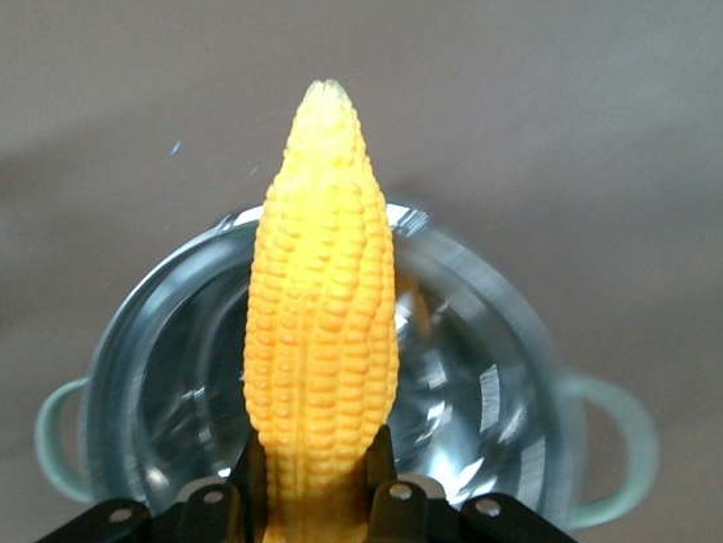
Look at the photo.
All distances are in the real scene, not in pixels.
What is the Euclidean distance between point x=577, y=289 and point x=28, y=339?
=> 41.8 centimeters
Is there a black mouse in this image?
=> no
Quick one: depth of point x=47, y=279?
=> 38.9 centimeters
